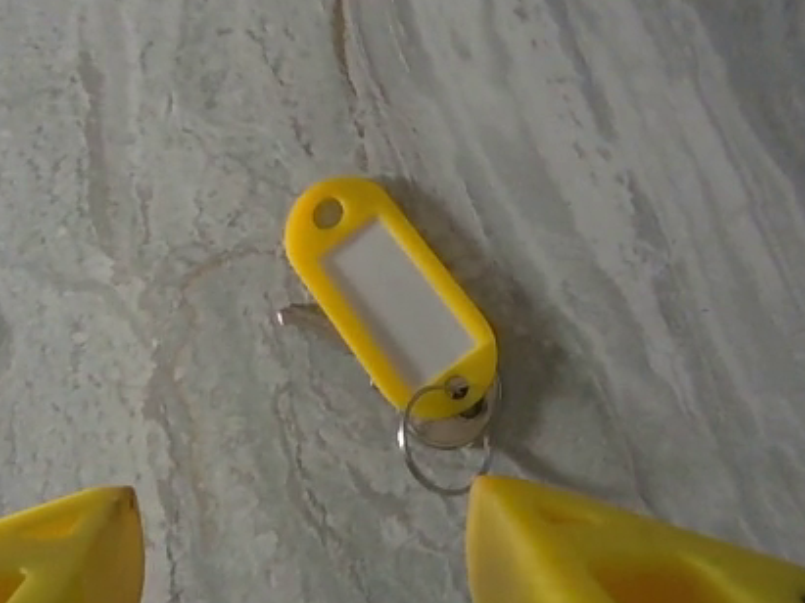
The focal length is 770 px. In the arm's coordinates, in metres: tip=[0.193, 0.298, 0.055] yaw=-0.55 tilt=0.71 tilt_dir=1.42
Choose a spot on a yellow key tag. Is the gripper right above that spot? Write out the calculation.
Yellow key tag: at (388, 292)
Where the gripper would land: (383, 479)
Error right in the picture ≈ 0.003 m
Error up in the picture ≈ 0.033 m
Picture right, in the arm's axes = (cos(yaw), sin(yaw)) = (cos(-0.55), sin(-0.55)) = (0.853, -0.523)
Picture up, in the arm's axes = (-sin(yaw), cos(yaw)) = (0.523, 0.853)
Move = error right × picture right + error up × picture up = 0.003 × (0.853, -0.523) + 0.033 × (0.523, 0.853) = (0.020, 0.027) m
New position = tip + move = (0.193, 0.298) + (0.020, 0.027) = (0.213, 0.325) m
Length of the move = √(0.020² + 0.027²) = 0.034 m
Lined up (within 0.02 m)? 0.034 ≥ 0.02, so no
